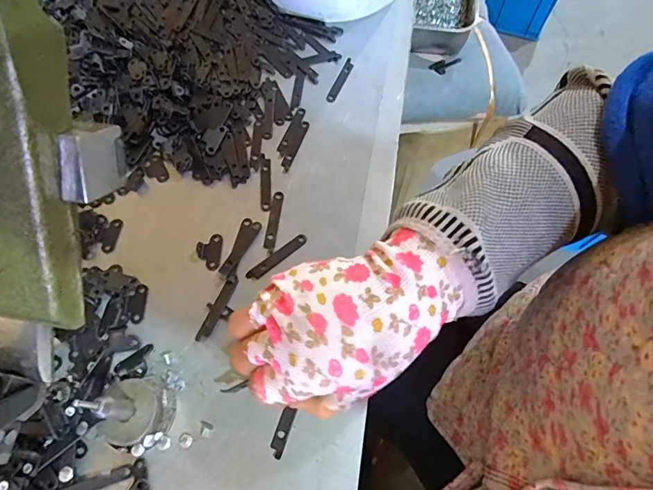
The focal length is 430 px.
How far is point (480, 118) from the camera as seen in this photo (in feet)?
2.541

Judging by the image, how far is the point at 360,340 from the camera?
225 millimetres

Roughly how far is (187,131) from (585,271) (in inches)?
12.67

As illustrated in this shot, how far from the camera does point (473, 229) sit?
0.242 metres

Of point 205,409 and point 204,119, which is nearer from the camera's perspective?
point 205,409

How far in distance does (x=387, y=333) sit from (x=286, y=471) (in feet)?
0.395

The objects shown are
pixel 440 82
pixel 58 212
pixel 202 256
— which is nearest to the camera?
pixel 58 212

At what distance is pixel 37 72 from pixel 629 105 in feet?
1.001

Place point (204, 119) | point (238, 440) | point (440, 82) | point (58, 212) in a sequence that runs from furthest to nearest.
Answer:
point (440, 82) > point (204, 119) > point (238, 440) > point (58, 212)

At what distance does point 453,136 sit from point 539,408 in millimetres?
688

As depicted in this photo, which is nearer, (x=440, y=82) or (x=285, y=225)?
(x=285, y=225)

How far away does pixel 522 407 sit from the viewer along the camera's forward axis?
0.268 m

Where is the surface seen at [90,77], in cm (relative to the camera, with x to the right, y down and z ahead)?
(-21.8, -15.4, 39.7)

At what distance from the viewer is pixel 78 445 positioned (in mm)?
277

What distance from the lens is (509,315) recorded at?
1.318 feet

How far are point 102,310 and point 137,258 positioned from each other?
4.5 cm

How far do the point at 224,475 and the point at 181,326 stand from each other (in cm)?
10.3

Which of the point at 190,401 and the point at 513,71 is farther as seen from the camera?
the point at 513,71

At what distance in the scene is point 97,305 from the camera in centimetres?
31.7

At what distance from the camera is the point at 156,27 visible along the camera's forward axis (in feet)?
1.393

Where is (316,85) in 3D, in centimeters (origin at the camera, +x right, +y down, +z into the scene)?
(-0.9, -15.0, 40.4)

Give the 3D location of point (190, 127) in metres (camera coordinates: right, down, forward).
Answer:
(-0.119, -0.103, 0.377)

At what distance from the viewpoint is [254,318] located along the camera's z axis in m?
0.249
